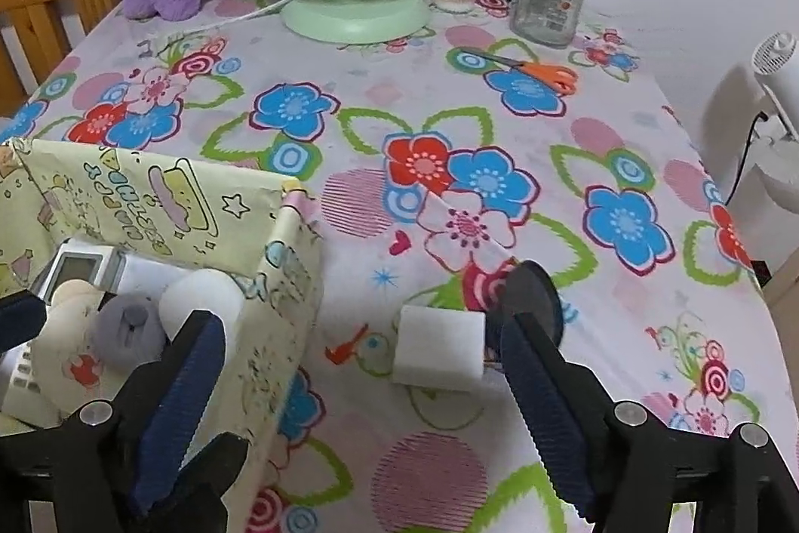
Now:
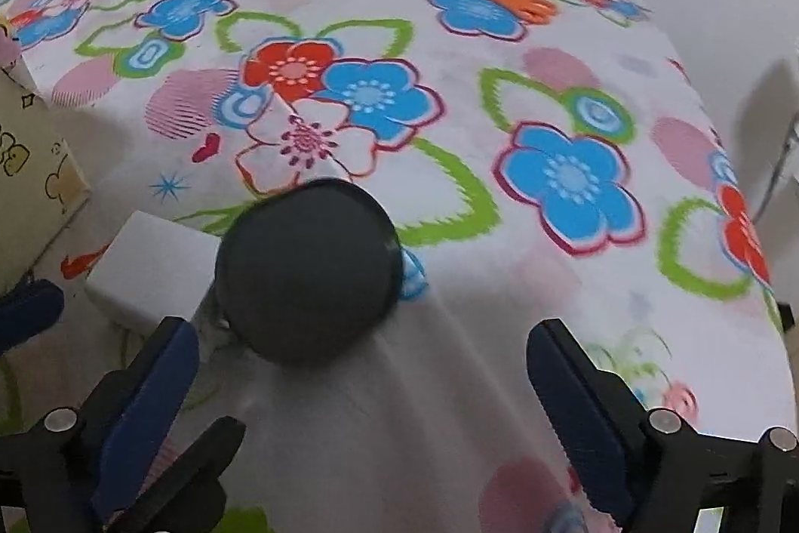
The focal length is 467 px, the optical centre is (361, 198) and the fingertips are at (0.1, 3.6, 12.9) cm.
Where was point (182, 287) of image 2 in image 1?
[468, 350]
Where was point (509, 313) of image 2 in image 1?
[618, 319]
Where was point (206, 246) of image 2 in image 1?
[469, 320]
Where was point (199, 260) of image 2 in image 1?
[469, 330]
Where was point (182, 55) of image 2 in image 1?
[322, 157]
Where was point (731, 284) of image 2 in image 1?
[729, 274]
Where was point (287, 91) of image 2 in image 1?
[431, 186]
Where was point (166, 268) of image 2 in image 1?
[451, 340]
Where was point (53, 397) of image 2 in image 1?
[375, 453]
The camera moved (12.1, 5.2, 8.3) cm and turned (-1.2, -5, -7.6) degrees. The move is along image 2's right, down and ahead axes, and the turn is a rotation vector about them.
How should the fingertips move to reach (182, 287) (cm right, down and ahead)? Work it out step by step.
Same point in image 1: (468, 350)
Lens distortion: small
Corrected for the turn = (468, 350) rotated by (1.2, 5, 7.6) degrees = (490, 358)
Parallax in x = 490 - 182 = 308 px
Pixels from centre = 490 - 361 = 129 px
Depth = (focal length * move right - pixels from centre * move ahead) / parallax = (467 * 12.1 - 129 * 8.3) / 308 = (5650.7 - 1070.7) / 308 = 4580 / 308 = 14.9 cm
Right of the camera ≈ -6.1 cm
Down from the camera ≈ 3.0 cm
Offset = (right, down, depth) - fingertips = (-6.1, 3.0, 14.9) - (0.1, 3.6, 12.9) = (-6.2, -0.6, 2.0) cm
Between the fingers? no
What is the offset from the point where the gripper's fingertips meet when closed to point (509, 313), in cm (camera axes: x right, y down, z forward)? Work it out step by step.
Same point in image 1: (618, 319)
Lens distortion: too large to triangulate
Estimated depth ≈ 16.6 cm
Right of the camera ≈ 5.6 cm
Down from the camera ≈ 4.4 cm
Offset = (right, down, depth) - fingertips = (5.6, 4.4, 16.6) - (0.1, 3.6, 12.9) = (5.5, 0.8, 3.7) cm
Between the fingers? no
